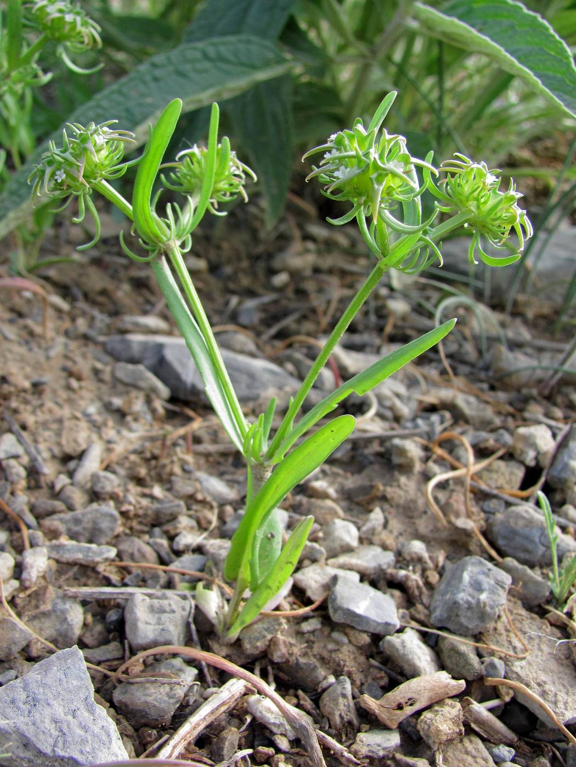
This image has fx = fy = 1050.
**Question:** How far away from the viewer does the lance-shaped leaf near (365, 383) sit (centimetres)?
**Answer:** 18.8 cm

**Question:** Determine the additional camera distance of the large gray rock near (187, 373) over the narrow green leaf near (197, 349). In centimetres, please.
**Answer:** 9.0 cm

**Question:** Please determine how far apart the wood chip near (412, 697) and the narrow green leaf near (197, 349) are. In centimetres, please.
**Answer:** 8.0 cm

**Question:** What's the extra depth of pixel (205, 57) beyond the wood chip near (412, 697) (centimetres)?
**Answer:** 9.8 cm

